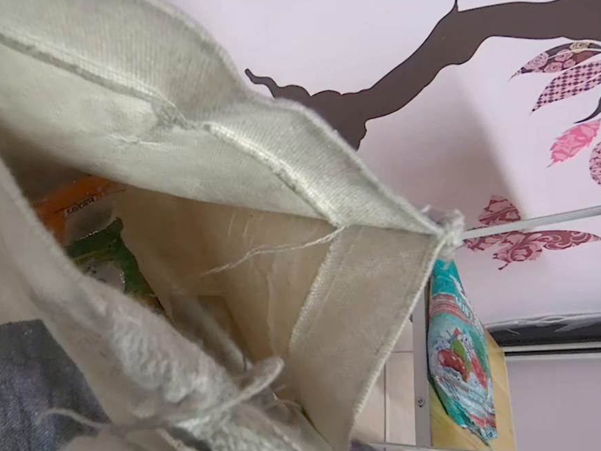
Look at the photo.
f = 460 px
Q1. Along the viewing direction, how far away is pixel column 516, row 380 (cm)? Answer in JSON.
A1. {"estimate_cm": 101.9}

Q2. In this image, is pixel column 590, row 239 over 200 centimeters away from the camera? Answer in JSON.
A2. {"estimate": false}

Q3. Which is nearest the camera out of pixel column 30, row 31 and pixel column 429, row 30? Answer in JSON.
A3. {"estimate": "pixel column 30, row 31"}

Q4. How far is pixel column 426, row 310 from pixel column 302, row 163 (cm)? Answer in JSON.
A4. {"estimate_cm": 40.8}

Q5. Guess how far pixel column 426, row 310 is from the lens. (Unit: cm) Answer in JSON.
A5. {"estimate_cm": 51.7}

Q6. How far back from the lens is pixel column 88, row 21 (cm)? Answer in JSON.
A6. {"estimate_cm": 9.5}

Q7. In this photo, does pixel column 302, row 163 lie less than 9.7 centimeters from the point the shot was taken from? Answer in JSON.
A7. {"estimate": false}

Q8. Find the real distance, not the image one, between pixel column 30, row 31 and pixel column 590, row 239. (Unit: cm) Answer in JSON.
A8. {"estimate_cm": 87.9}

